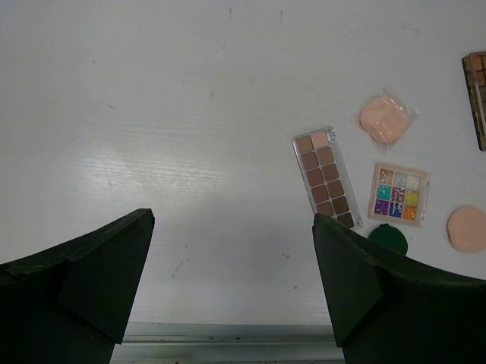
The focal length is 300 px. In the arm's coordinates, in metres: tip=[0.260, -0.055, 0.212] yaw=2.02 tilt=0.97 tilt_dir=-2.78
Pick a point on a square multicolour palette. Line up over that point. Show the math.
Square multicolour palette: at (400, 187)
Where the gripper would land: (216, 213)
Offset right in the picture ≈ 0.231 m
Offset up in the picture ≈ 0.033 m
Picture right, in the arm's axes = (cos(yaw), sin(yaw)) = (cos(2.02), sin(2.02)) = (-0.434, 0.901)
Picture up, in the arm's axes = (-sin(yaw), cos(yaw)) = (-0.901, -0.434)
Move = offset right × picture right + offset up × picture up = 0.231 × (-0.434, 0.901) + 0.033 × (-0.901, -0.434) = (-0.130, 0.194) m
New position = tip + move = (0.260, -0.055) + (-0.130, 0.194) = (0.130, 0.139) m
Length of the move = √((-0.130)² + 0.194²) = 0.234 m
Lined up already (within 0.02 m)? 0.234 ≥ 0.02, so no
